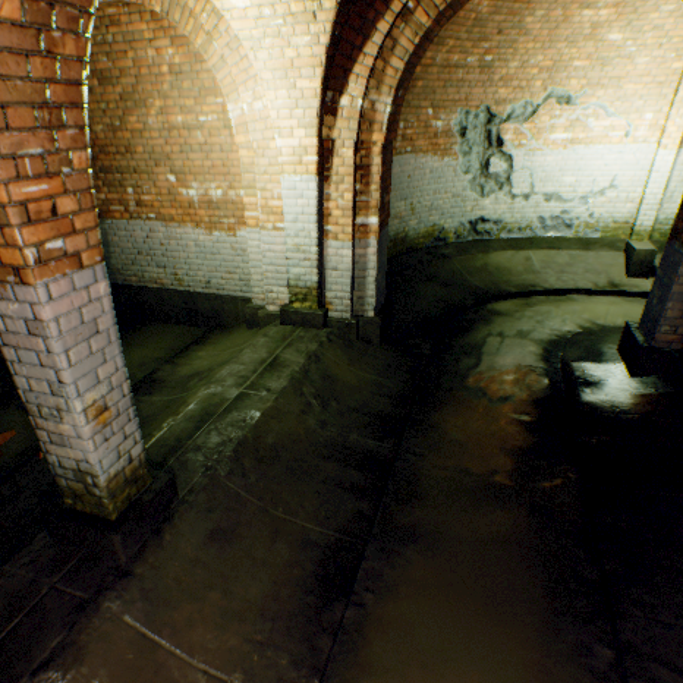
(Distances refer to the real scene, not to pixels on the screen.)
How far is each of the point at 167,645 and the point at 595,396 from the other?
4972 mm

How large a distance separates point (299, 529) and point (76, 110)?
2.99m

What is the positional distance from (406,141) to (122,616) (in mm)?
7758

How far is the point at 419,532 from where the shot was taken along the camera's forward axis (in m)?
3.72

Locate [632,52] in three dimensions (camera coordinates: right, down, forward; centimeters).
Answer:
(467, -463, 853)

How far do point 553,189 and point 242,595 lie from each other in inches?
372

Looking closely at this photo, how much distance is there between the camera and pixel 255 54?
5142 mm

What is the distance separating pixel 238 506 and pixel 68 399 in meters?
1.59

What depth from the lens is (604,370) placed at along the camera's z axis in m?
6.00

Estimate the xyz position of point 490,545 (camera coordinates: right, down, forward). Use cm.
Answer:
(115, 161, 362)

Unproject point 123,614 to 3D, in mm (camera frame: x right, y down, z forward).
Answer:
(-1293, 1622, 2538)

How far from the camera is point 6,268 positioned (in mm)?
2176

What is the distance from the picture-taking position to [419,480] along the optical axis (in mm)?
4305

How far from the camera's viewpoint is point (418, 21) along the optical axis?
505 centimetres

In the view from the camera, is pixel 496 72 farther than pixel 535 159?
No

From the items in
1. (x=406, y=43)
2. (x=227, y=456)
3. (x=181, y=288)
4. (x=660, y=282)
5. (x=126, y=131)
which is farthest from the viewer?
(x=181, y=288)

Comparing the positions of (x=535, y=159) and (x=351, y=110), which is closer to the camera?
(x=351, y=110)

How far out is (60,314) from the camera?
2.31m

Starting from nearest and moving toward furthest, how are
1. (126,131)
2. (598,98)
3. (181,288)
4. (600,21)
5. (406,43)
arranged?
(406,43), (126,131), (181,288), (600,21), (598,98)

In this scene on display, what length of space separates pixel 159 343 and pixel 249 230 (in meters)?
2.25

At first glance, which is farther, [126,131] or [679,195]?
[679,195]

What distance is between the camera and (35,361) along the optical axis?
241 cm

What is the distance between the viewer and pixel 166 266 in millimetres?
7432
